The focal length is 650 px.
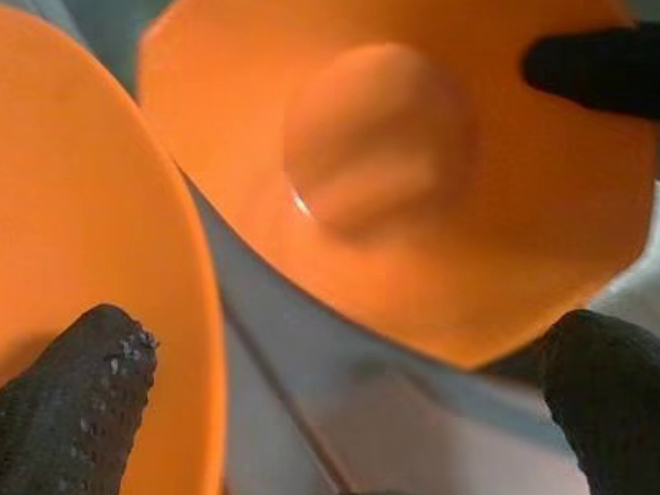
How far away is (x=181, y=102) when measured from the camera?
10.13 inches

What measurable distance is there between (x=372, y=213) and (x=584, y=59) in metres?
0.11

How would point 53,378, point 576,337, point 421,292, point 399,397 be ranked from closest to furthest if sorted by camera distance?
point 53,378 < point 576,337 < point 399,397 < point 421,292

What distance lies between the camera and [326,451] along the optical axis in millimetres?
112

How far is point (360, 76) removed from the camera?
0.973 feet

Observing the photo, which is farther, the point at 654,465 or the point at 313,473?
the point at 313,473

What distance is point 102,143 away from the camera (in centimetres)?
13.4

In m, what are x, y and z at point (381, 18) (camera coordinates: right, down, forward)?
(0.021, -0.097, 0.283)

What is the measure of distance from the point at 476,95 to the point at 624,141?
0.06 m

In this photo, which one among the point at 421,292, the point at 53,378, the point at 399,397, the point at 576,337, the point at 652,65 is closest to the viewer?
the point at 53,378

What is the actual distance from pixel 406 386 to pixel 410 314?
0.16 metres

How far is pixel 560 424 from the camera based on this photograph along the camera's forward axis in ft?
0.32

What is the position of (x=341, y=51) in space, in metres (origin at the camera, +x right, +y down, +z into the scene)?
(0.005, -0.086, 0.292)

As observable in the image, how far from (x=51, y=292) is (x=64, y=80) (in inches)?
1.91

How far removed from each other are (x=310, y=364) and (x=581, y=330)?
5.3cm

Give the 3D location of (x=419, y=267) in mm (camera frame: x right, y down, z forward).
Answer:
(41, 10, 299)

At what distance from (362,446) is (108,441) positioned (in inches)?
2.02

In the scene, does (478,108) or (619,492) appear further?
(478,108)

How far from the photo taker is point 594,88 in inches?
9.72

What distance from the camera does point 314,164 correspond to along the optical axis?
305mm

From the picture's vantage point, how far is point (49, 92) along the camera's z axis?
0.458 ft

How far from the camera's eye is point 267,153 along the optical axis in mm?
297

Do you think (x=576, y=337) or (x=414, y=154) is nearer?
(x=576, y=337)
